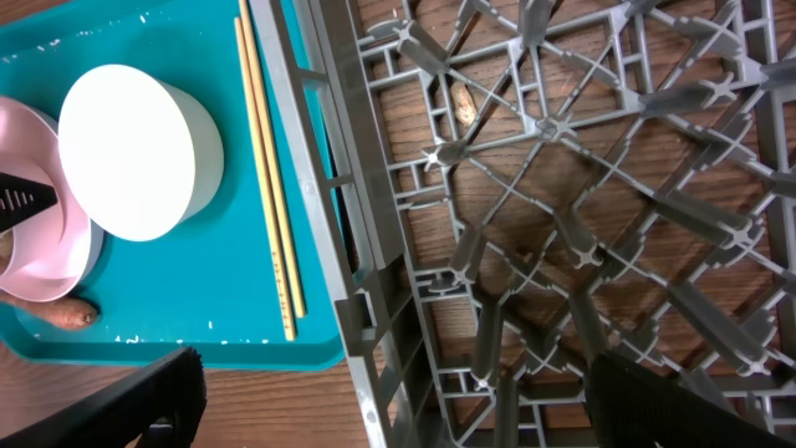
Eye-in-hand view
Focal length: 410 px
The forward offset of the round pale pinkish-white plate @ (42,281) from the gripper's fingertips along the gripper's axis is 9.8 in.
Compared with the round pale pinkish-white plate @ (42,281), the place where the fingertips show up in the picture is lower.
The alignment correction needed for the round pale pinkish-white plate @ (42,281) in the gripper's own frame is 13.3 in to the left and 5.5 in down.
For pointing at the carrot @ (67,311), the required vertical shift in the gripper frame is down.
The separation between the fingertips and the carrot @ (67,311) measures 16.0 in.
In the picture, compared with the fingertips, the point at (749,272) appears higher.
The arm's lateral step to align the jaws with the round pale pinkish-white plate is 13.3 in to the left.
